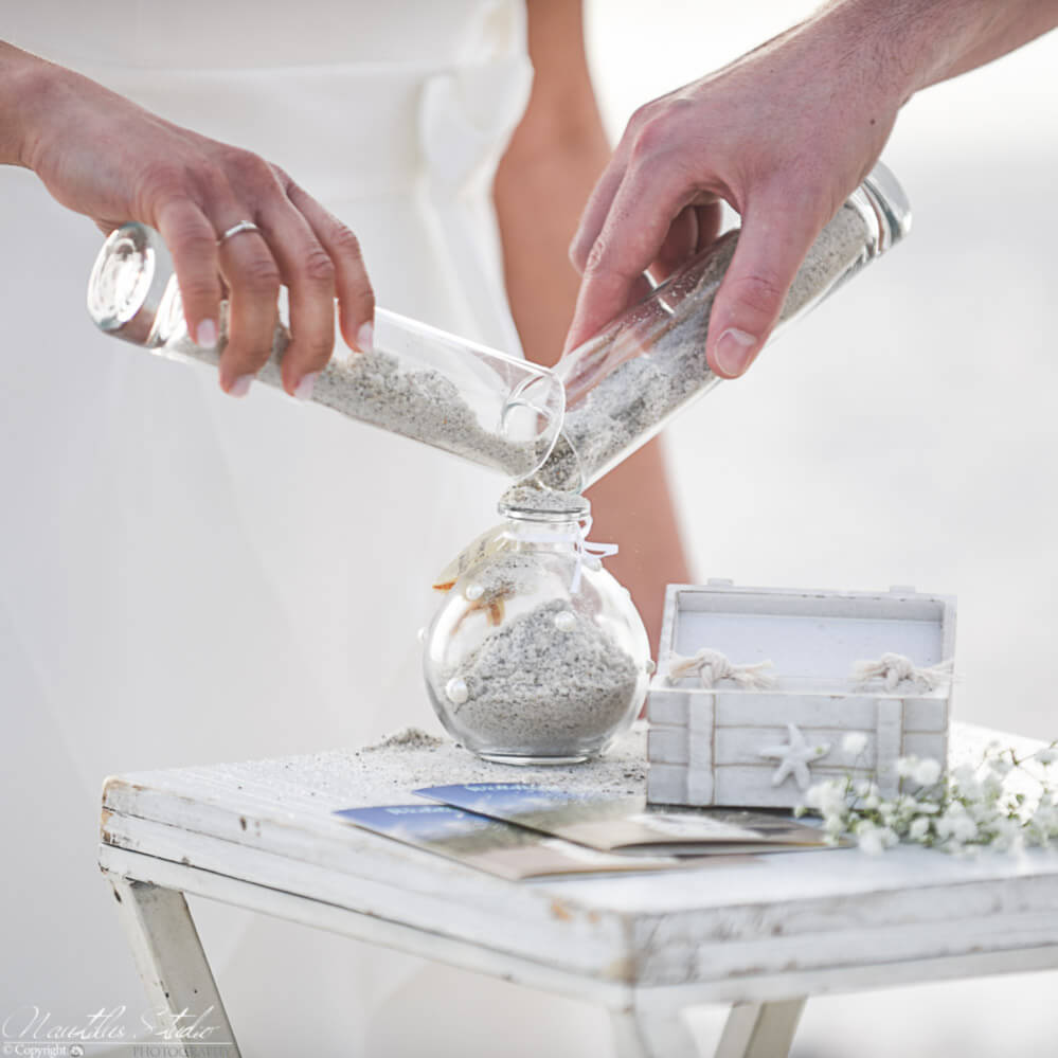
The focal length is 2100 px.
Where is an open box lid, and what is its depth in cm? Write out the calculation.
Position in the image: (804, 631)
Edges: (662, 629), (954, 633)
Span in pixels = √((954 - 662)² + (633 - 629)²) = 292 px
Actual span ≈ 10.4 cm
Distance from the camera = focal length · actual span / span in pixels = 2100 · 10.4 / 292 = 74.8 cm
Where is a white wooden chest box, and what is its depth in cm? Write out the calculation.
Position in the image: (802, 693)
Edges: (649, 720), (952, 657)
Span in pixels = √((952 - 649)² + (720 - 657)²) = 309 px
Actual span ≈ 10.2 cm
Distance from the camera = focal length · actual span / span in pixels = 2100 · 10.2 / 309 = 69.3 cm
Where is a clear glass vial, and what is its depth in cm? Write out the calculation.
Position in the image: (355, 384)
Edges: (92, 279), (554, 431)
Span in pixels = √((554 - 92)² + (431 - 279)²) = 486 px
Actual span ≈ 17.2 cm
Distance from the camera = focal length · actual span / span in pixels = 2100 · 17.2 / 486 = 74.3 cm
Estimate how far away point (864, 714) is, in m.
0.68
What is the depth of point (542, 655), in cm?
73.8
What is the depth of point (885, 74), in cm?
81.1
